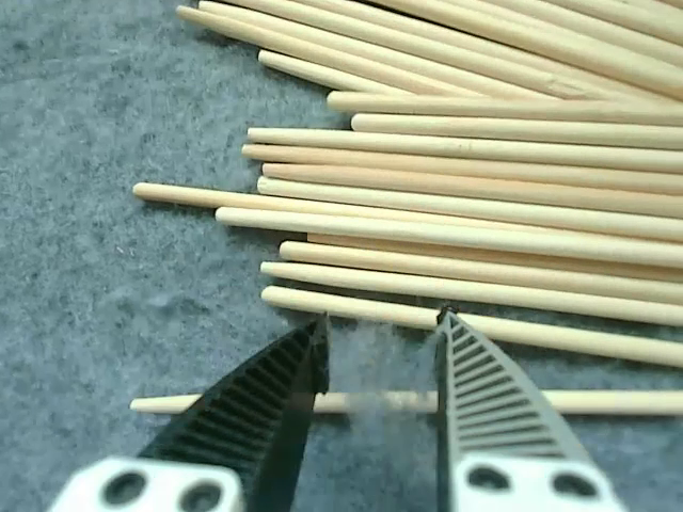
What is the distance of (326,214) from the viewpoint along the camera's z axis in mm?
142

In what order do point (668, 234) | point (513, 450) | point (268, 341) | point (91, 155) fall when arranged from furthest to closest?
1. point (91, 155)
2. point (268, 341)
3. point (668, 234)
4. point (513, 450)

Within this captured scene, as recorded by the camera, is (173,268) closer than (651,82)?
No

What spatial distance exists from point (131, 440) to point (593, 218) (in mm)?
148

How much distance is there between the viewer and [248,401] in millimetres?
96

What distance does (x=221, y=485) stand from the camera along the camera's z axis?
0.07 m

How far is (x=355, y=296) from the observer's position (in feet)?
0.46

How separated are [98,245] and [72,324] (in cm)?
2.7

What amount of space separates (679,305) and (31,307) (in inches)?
7.68

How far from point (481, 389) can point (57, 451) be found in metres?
0.14

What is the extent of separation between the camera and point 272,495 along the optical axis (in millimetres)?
85

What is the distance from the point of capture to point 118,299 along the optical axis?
0.16 metres

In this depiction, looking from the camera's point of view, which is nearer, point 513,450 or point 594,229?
point 513,450

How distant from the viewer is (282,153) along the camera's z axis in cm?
14.8

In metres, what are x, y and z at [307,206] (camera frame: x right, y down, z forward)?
(-0.010, -0.015, 0.143)

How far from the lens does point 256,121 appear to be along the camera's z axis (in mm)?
156

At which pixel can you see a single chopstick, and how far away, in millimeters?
(598,401), 120 millimeters

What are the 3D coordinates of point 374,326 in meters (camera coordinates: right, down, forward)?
(0.010, 0.021, 0.139)
